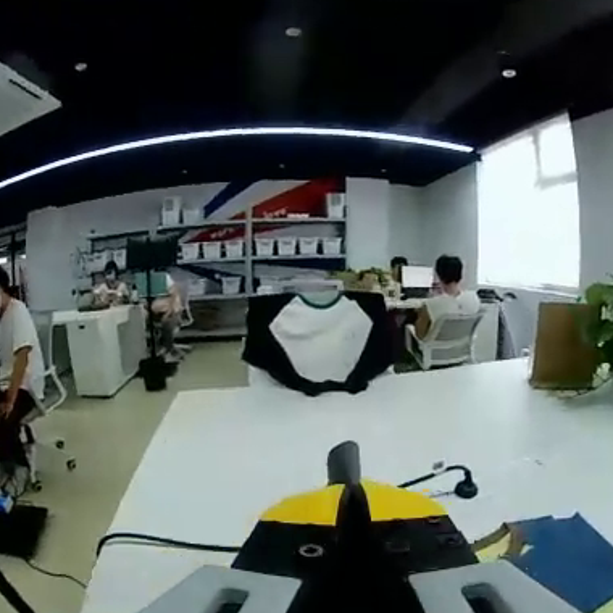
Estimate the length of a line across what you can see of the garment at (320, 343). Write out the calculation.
Real span ≈ 45.3 cm
Endpoints: (245, 345), (390, 342)
Span in pixels = √((390 − 245)² + (345 − 342)²) = 145 px
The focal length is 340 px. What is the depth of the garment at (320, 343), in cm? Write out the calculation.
Distance from the camera = focal length × real span ÷ span in pixels = 340 × 45.3 ÷ 145 = 106.2 cm
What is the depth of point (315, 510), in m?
0.089
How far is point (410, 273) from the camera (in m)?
3.394
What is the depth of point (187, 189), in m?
4.566
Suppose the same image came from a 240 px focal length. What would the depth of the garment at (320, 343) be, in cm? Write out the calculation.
Distance from the camera = focal length × real span ÷ span in pixels = 240 × 45.3 ÷ 145 = 75.0 cm
